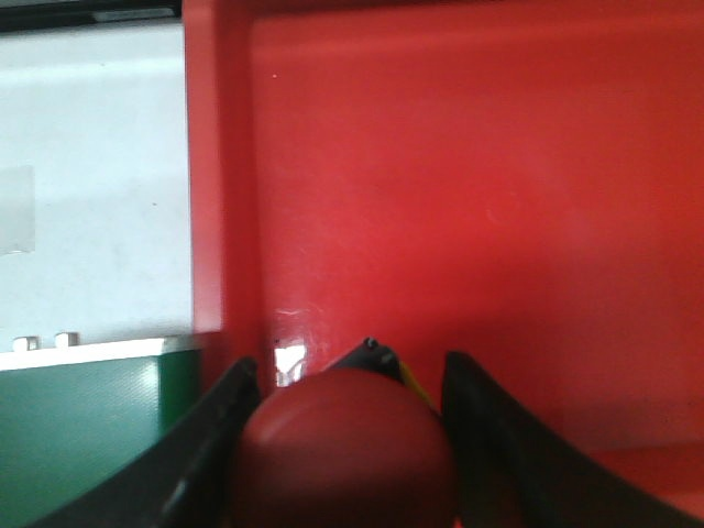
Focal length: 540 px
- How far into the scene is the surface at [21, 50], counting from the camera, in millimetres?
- The camera is 267 mm from the surface at [21, 50].
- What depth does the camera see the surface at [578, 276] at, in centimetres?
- Close to 24.6 cm.
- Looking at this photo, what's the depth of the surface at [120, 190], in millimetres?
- Close to 256 mm.
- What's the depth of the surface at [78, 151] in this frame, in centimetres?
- About 25.9 cm.
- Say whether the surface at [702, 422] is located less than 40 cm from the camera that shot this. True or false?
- true
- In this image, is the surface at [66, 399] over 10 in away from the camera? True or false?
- false
